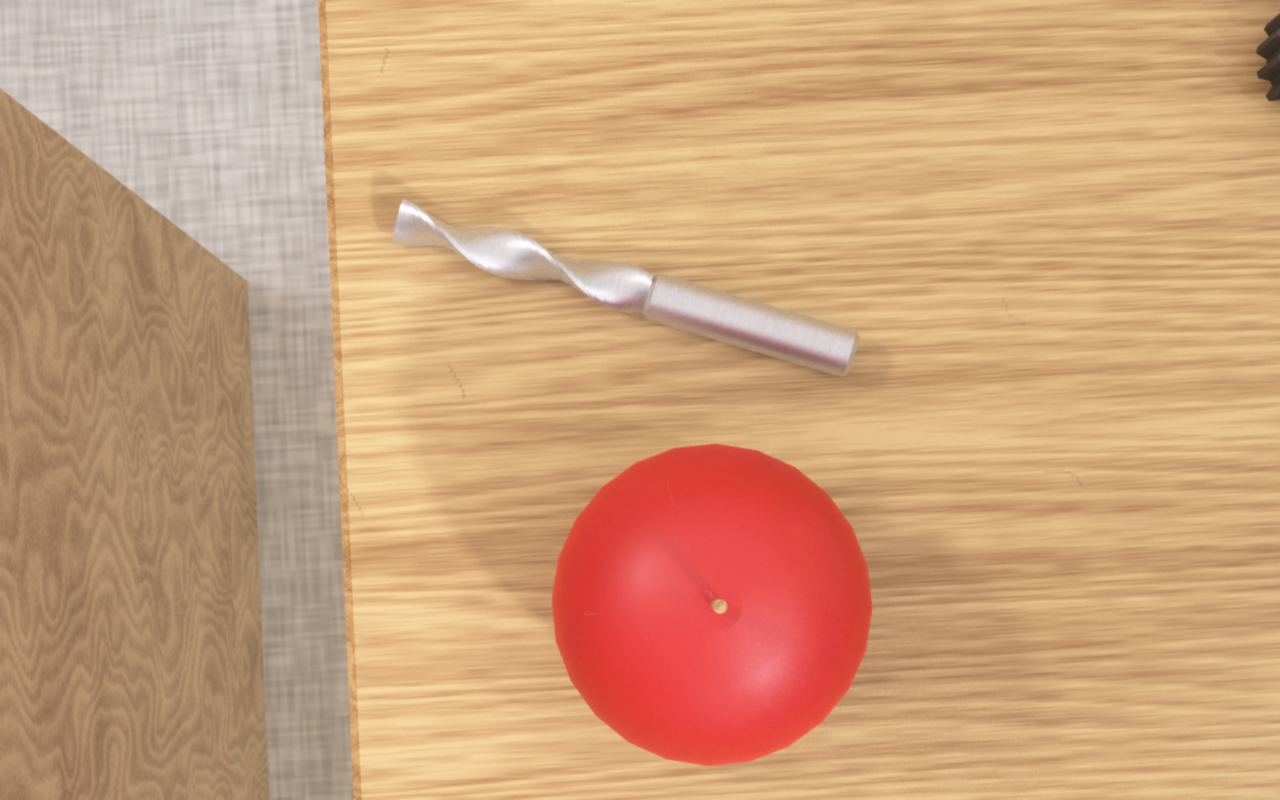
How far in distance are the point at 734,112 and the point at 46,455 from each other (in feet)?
1.66

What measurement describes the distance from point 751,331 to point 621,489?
5.5cm

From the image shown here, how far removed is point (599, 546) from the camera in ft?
1.31

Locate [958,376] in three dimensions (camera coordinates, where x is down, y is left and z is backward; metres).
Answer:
(-0.005, -0.069, -0.453)

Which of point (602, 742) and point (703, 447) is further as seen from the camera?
point (602, 742)

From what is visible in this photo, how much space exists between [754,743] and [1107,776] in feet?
0.30

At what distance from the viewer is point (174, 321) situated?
1.15 m

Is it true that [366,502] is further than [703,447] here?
Yes

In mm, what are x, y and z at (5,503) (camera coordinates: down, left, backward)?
(40, 247, -816)

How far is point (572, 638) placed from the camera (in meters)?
0.40

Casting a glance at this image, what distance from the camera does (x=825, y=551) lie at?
39.9 cm

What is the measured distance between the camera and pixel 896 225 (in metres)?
0.46

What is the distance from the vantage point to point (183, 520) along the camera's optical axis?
1.15 meters

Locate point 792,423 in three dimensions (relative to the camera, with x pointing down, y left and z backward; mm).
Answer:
(5, -33, -452)

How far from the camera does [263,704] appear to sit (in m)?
1.36

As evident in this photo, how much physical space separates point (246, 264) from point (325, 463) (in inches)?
5.63

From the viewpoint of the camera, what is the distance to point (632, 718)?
15.78 inches

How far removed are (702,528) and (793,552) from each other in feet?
0.06

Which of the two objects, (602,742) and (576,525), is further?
(602,742)

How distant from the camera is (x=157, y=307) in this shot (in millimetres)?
1111

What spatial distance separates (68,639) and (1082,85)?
0.58 metres
